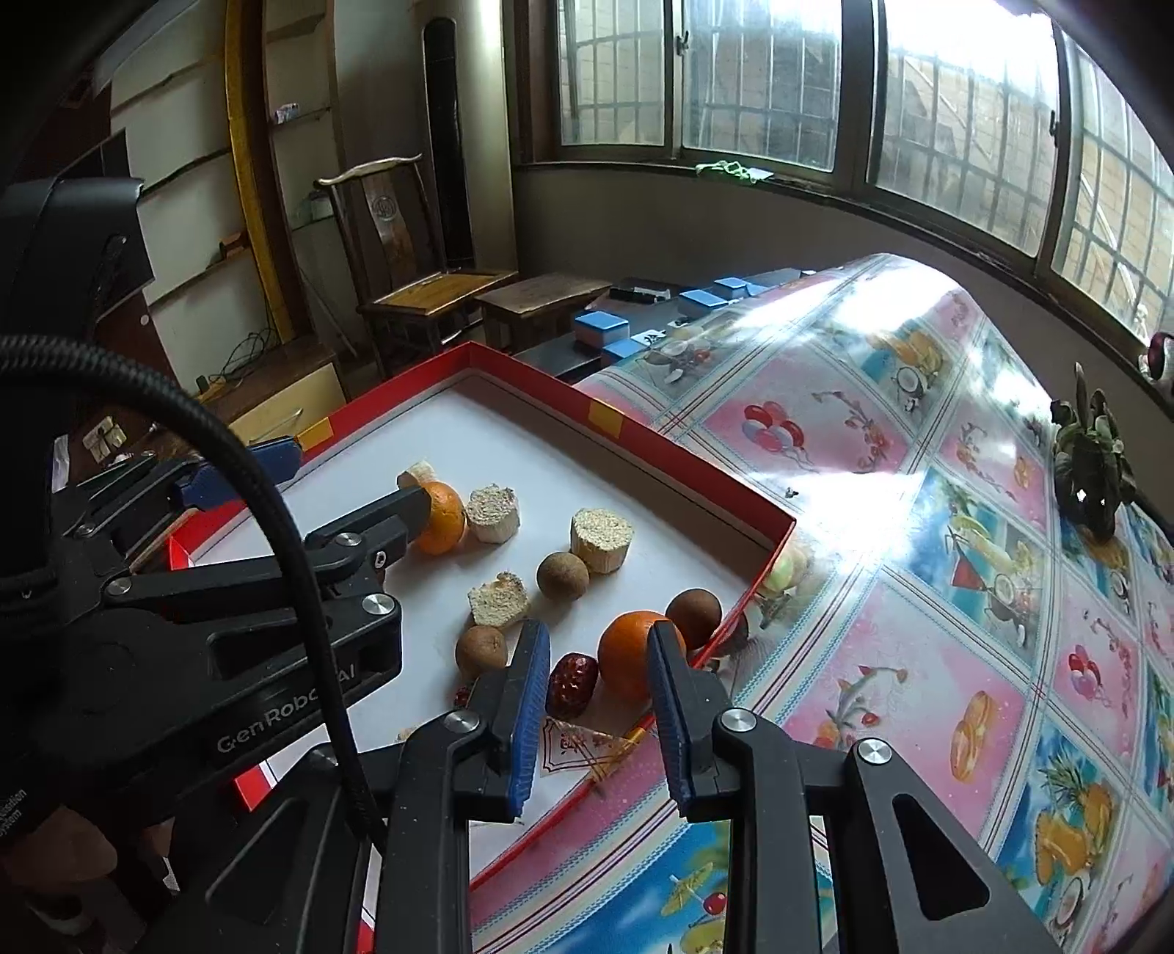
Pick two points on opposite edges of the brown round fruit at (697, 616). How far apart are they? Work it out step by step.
Physical size ≈ 2.2 cm
Edges: (682, 592), (710, 637)
Size in pixels = √((710 - 682)² + (637 - 592)²) = 53 px
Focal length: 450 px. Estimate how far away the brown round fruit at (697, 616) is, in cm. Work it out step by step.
Depth = focal length × physical size / size in pixels = 450 × 2.2 / 53 = 18.7 cm
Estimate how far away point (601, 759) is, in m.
0.134
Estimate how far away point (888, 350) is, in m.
0.313
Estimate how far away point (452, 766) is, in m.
0.067
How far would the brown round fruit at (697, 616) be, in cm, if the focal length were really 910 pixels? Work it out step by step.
Depth = focal length × physical size / size in pixels = 910 × 2.2 / 53 = 37.8 cm
